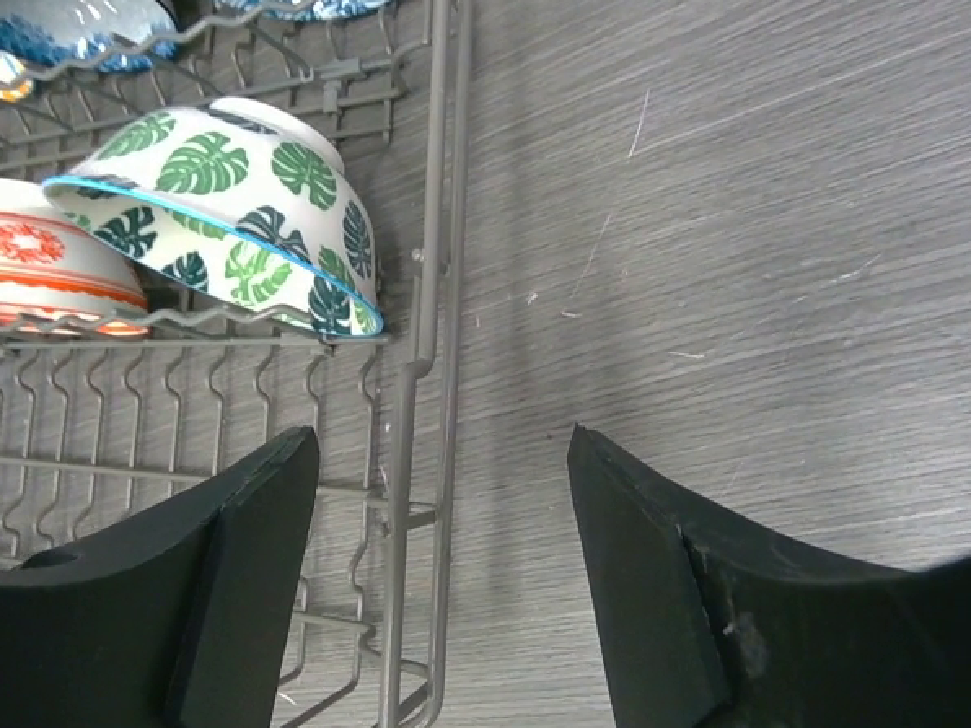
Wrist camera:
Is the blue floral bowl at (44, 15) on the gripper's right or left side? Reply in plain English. The blue floral bowl at (44, 15)? left.
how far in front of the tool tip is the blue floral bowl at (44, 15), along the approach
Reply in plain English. Approximately 28.3cm.
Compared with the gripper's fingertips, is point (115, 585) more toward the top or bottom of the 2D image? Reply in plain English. Point (115, 585) is closer to the bottom edge than the gripper's fingertips.
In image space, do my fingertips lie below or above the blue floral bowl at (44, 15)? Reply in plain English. The fingertips appear below the blue floral bowl at (44, 15) in the frame.
